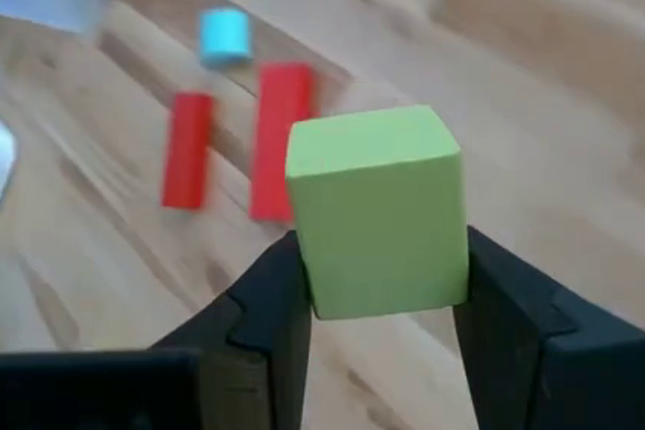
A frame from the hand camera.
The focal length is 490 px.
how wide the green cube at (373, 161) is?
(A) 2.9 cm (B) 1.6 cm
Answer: A
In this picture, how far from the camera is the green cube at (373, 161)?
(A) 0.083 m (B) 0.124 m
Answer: A
